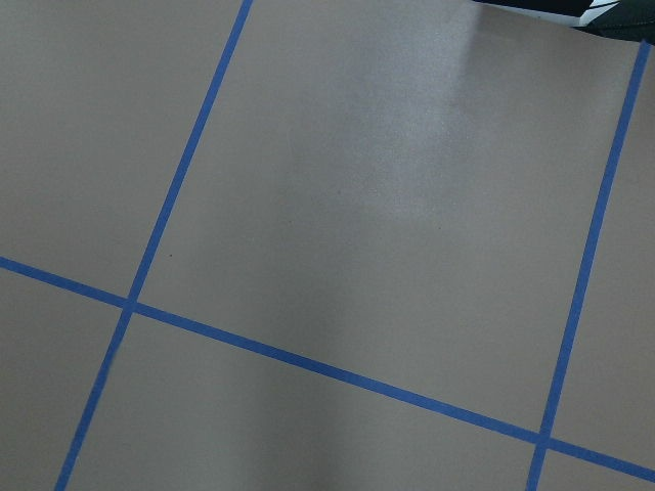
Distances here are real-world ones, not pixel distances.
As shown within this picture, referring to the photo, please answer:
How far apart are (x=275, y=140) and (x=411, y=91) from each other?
5.75 inches

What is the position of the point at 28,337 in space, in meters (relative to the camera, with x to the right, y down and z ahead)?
(-0.286, 0.089, 0.449)

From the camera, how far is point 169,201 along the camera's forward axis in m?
0.465

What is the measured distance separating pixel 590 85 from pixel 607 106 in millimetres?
28

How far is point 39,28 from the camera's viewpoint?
496 mm

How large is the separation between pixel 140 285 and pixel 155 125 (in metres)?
0.162

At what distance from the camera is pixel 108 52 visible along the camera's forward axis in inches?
19.29

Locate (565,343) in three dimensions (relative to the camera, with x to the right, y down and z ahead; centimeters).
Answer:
(21.9, 9.2, 43.5)

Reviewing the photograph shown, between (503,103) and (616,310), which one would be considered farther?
(503,103)

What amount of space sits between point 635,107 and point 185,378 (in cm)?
51.1

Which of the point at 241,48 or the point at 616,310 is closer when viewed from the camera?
the point at 616,310

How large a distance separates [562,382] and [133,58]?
0.526 meters

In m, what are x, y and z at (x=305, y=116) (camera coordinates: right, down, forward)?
(-0.022, -0.129, 0.475)

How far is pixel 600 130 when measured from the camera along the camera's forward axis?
0.465 metres

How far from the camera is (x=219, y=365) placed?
1.445ft

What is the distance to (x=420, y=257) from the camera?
451mm

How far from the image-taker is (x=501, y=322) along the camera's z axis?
440 mm

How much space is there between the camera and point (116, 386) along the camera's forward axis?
440mm

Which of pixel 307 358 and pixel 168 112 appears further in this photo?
pixel 168 112

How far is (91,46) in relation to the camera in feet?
1.612

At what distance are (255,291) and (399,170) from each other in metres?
0.183
